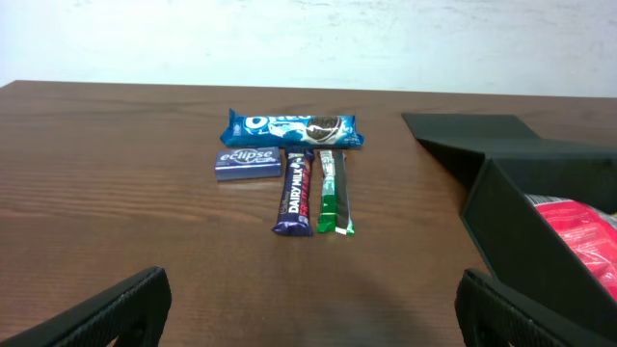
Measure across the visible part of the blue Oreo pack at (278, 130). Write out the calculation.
Real size ≈ 17.8 cm
Endpoints: (227, 128), (360, 134)
Apparent size = √((360 - 227)² + (134 - 128)²) = 133 px
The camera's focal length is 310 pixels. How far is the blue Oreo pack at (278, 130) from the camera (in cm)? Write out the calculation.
Depth = focal length · real size / apparent size = 310 · 17.8 / 133 = 41.5 cm
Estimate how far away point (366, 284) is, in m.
0.275
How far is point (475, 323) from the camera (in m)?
0.085
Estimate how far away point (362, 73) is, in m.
0.620
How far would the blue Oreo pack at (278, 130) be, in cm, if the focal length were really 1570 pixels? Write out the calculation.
Depth = focal length · real size / apparent size = 1570 · 17.8 / 133 = 210.1 cm
